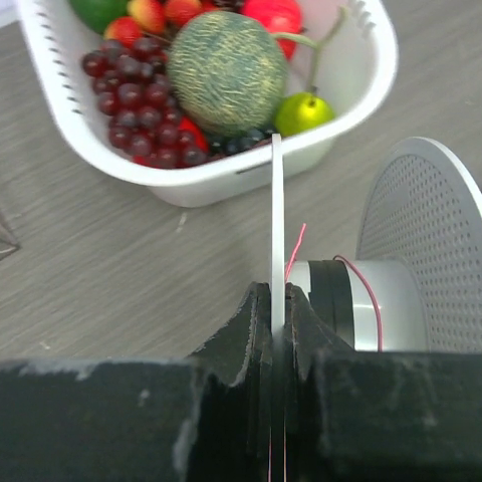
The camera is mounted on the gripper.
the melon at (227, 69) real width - 11.4cm
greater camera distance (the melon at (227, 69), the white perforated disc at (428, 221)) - the melon
